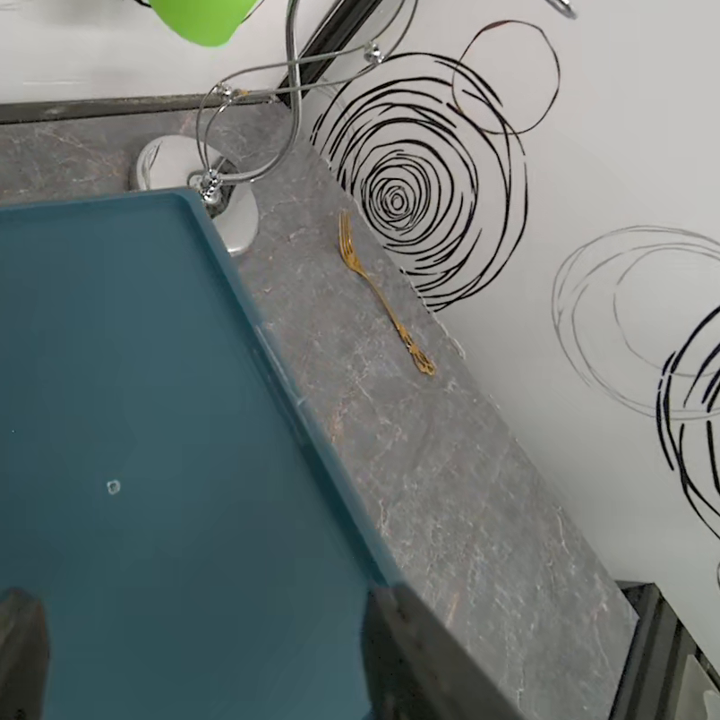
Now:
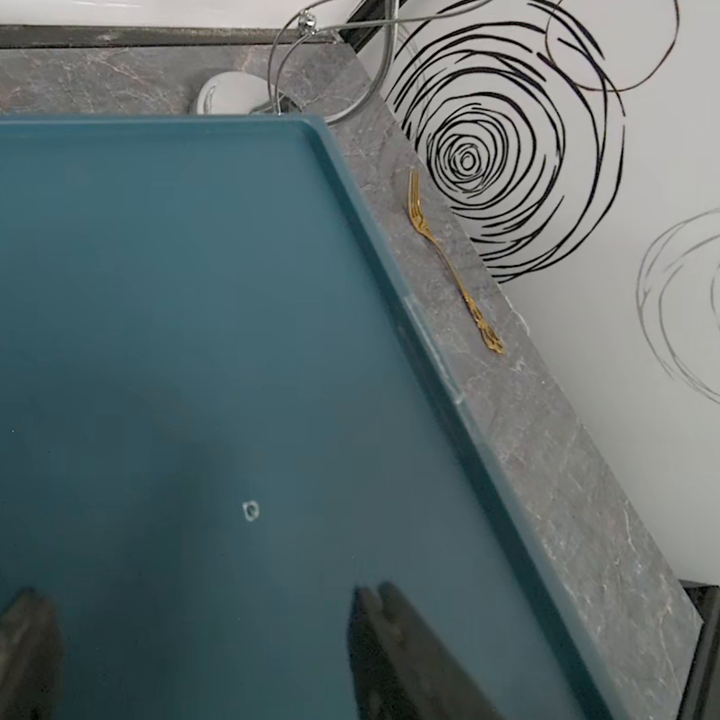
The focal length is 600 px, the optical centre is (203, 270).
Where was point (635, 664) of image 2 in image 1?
[569, 658]
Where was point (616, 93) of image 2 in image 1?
[516, 135]
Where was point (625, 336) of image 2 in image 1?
[547, 353]
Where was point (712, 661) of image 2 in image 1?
[648, 653]
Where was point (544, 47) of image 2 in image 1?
[451, 98]
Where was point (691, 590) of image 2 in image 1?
[628, 589]
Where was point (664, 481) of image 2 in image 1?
[596, 486]
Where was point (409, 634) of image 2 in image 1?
on the gripper
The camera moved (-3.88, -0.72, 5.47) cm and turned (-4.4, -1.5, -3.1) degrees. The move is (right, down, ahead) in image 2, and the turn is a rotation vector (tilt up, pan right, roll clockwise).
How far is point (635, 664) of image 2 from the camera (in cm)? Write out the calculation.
In image 1: (569, 658)
Lens distortion: small, but non-square pixels can throw off triangulation
Depth ≈ 53.1 cm
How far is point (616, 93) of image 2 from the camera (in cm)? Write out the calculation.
In image 1: (516, 135)
Lens distortion: small, but non-square pixels can throw off triangulation
Depth ≈ 62.5 cm
